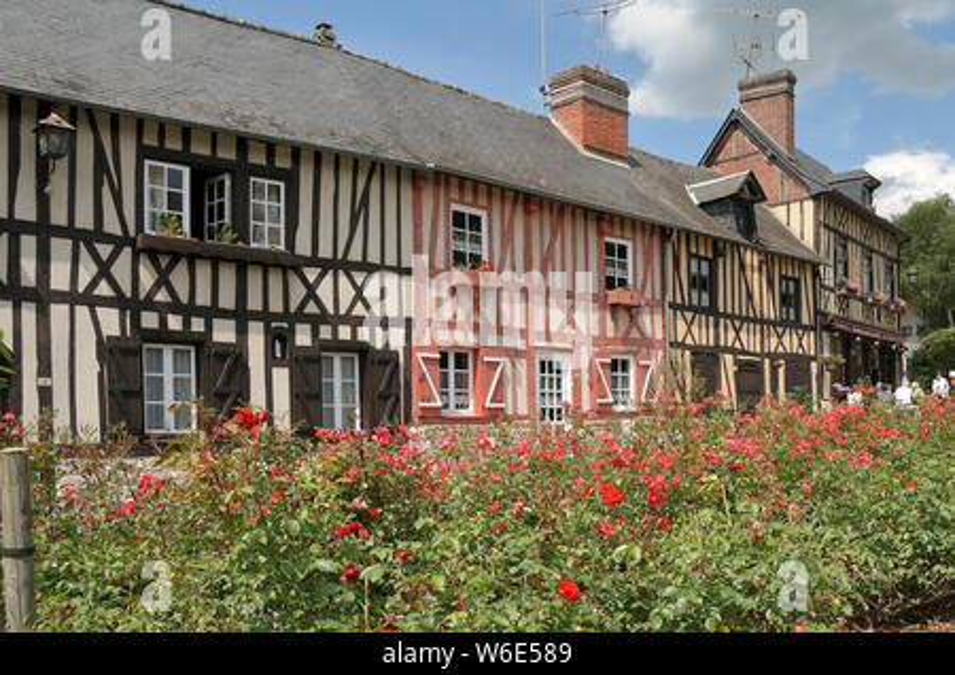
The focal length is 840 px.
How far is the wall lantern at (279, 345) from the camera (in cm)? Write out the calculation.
Opposite edges: (279, 331), (279, 363)
Actual span ≈ 34.7 cm
Span in pixels = 363 - 331 = 32 px
Distance from the camera = focal length × actual span / span in pixels = 840 × 34.7 / 32 = 910.9 cm
